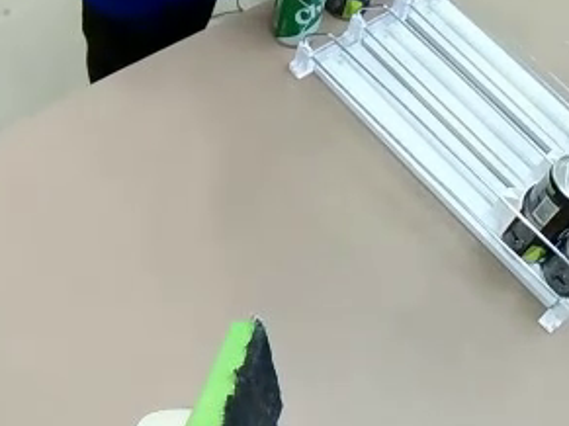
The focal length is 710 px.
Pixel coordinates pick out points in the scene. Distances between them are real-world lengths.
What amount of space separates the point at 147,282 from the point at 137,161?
0.394 ft

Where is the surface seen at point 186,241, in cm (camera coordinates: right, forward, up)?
(-8.7, 62.9, -2.6)

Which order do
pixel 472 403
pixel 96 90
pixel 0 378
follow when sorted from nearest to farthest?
pixel 0 378 < pixel 472 403 < pixel 96 90

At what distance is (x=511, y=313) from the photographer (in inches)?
25.12

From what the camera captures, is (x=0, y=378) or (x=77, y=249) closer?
(x=0, y=378)

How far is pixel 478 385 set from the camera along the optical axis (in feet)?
1.974

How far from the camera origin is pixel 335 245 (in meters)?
0.647

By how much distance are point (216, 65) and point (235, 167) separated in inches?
4.79

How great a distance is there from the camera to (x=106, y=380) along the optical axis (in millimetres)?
561

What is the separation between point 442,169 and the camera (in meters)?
0.697

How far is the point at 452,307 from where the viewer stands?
634 mm

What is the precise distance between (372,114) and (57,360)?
1.274ft

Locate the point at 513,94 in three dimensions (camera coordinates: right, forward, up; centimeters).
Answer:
(25.6, 76.0, 13.2)

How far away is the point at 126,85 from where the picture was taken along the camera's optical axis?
69.3 cm

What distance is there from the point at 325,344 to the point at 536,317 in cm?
20.7

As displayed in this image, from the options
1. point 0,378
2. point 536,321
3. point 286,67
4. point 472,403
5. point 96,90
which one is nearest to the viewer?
point 0,378

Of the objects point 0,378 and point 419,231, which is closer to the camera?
point 0,378

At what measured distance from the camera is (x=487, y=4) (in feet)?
2.741

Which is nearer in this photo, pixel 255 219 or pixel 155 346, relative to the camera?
pixel 155 346

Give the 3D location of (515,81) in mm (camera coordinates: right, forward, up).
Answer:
(262, 770, 150)

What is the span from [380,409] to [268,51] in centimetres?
38.4

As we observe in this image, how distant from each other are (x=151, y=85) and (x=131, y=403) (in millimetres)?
314

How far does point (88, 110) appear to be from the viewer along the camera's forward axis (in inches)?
26.50
